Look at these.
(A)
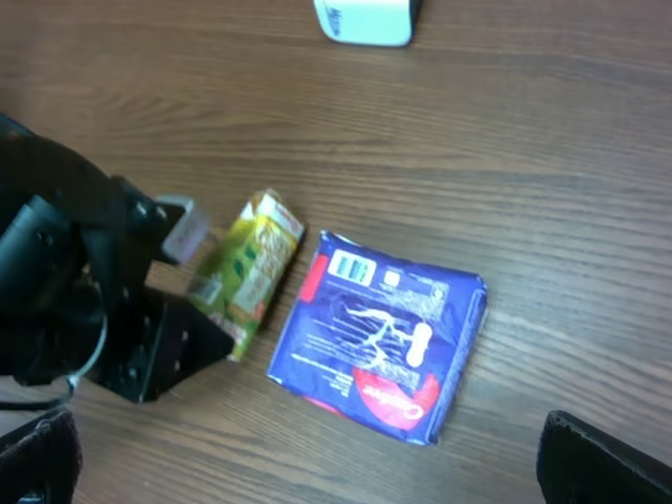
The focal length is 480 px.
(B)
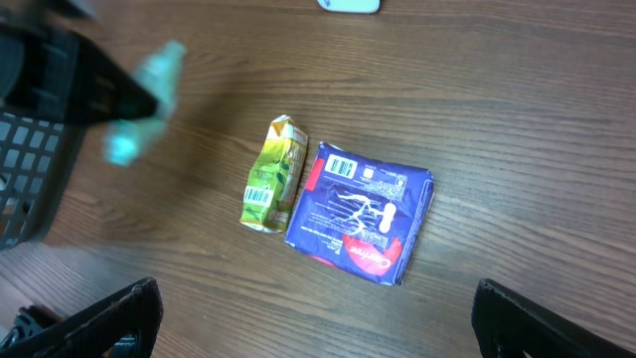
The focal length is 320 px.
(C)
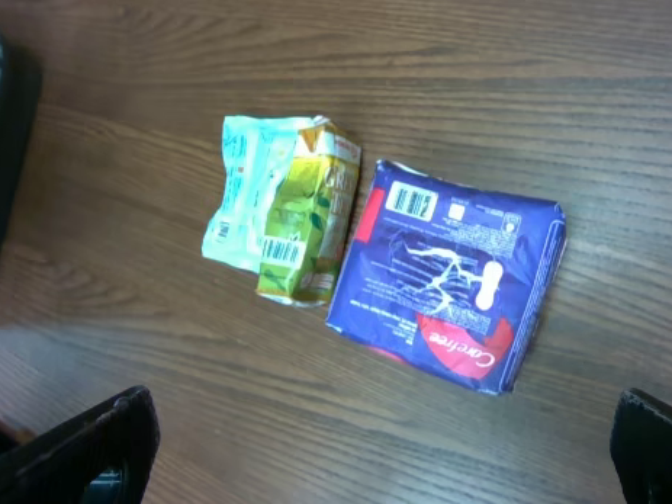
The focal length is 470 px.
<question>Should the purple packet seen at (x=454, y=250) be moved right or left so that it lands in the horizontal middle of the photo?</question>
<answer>left</answer>
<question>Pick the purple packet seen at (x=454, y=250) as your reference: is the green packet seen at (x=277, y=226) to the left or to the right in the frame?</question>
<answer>left</answer>
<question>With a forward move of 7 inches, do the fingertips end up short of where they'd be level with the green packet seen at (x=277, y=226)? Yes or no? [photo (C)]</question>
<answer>yes</answer>
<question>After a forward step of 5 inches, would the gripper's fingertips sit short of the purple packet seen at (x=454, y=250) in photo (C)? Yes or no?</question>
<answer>yes</answer>
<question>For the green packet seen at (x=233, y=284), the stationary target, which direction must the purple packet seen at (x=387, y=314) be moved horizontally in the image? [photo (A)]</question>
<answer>left</answer>
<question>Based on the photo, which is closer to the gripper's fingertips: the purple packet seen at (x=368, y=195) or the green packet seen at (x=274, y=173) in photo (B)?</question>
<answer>the purple packet</answer>
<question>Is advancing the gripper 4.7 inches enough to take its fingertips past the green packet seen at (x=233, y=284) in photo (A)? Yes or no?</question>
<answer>no</answer>
